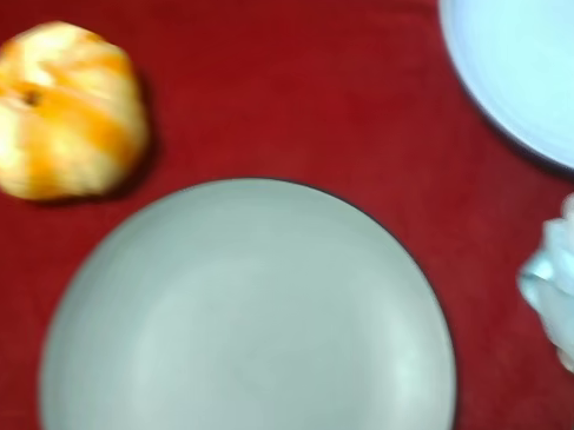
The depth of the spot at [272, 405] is 39.9 centimetres.
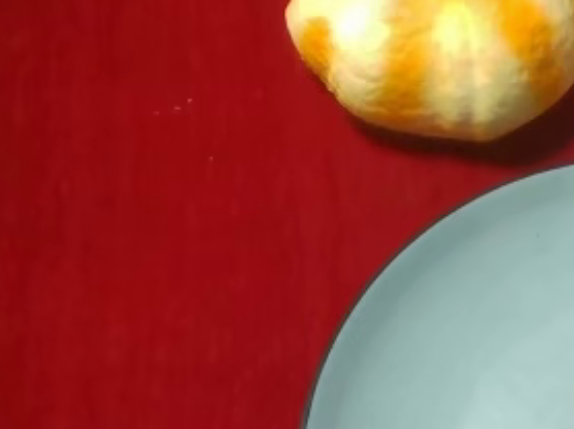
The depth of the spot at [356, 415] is 37.1 centimetres.
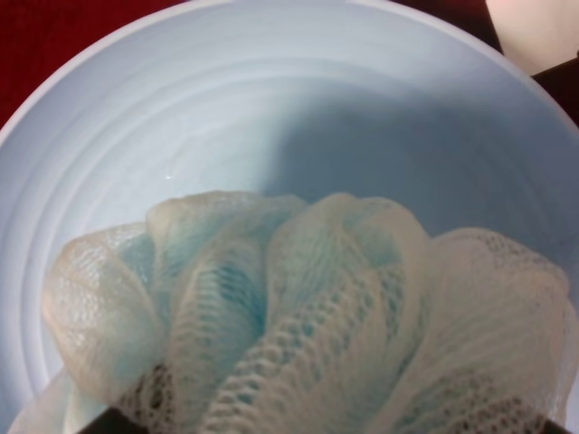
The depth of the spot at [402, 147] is 19.4 centimetres.
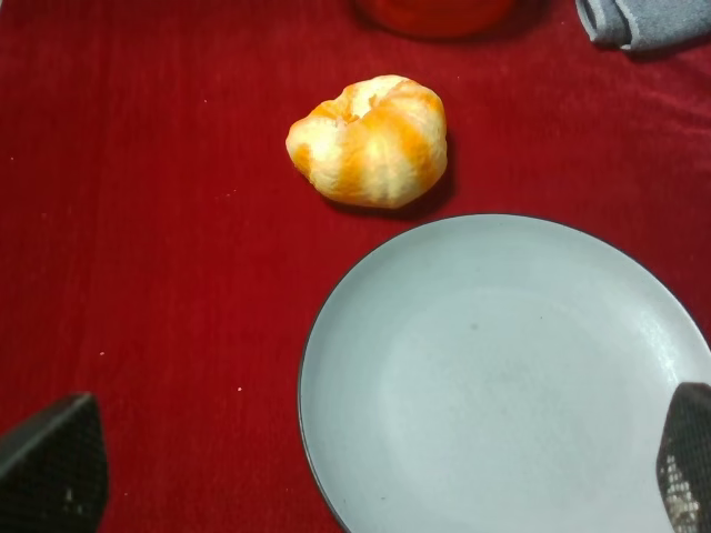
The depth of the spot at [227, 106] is 49.8 centimetres.
